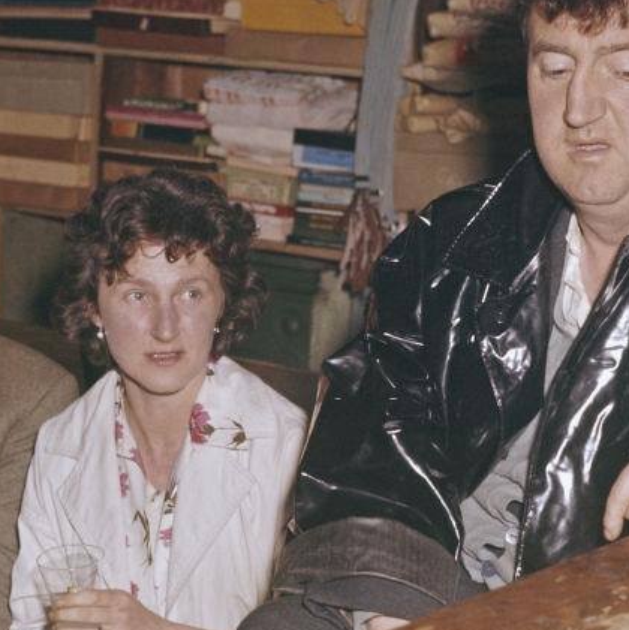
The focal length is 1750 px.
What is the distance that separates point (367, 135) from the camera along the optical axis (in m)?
5.68

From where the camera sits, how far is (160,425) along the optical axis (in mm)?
3009

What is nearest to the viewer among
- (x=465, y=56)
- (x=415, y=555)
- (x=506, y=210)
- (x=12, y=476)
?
(x=415, y=555)

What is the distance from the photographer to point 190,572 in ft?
9.61

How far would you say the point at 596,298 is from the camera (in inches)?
96.9

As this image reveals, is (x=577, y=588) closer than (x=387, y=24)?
Yes

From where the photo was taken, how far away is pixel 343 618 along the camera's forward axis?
218cm

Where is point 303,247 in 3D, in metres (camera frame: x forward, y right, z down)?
(5.97, -0.04, -0.23)

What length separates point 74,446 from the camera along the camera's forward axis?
3041 millimetres

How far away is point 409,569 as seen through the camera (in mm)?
2140

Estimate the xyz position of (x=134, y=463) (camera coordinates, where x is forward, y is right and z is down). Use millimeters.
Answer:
(3008, -311, 255)

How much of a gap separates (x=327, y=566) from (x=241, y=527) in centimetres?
82

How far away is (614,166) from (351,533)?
643 millimetres

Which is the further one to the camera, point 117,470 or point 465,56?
point 465,56

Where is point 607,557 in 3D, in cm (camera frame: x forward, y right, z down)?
(193, 32, 27)

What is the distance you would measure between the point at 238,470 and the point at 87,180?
3.79m

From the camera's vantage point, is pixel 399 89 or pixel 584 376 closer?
pixel 584 376

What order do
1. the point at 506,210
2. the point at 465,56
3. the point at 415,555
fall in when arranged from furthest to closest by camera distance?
the point at 465,56, the point at 506,210, the point at 415,555

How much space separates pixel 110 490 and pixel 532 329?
858mm

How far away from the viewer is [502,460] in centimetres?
253

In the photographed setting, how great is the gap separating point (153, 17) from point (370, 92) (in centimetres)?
107

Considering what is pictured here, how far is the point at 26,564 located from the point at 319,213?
3.05 meters

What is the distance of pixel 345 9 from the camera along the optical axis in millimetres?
5781
